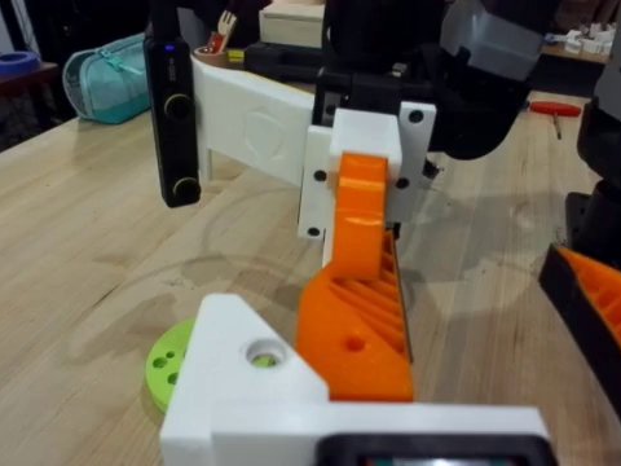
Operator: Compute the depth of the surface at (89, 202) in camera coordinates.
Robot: 531 mm.
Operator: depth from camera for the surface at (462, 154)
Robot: 320 mm.
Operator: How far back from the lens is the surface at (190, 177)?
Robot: 287 mm.
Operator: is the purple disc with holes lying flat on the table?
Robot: The disc with holes is green, not purple.
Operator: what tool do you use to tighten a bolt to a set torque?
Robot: A torque wrench
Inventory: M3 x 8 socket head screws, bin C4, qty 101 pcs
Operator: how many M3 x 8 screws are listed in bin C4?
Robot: Bin C4 lists 101 pcs of M3 x 8 screws.
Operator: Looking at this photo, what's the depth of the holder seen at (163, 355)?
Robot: 336 mm.
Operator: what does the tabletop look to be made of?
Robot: Wood, by the look of it
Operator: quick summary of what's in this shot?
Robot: A workbench with white, black and orange robot parts up close, a disc with holes beneath them, and a teal pouch and a red-handled tool further back.
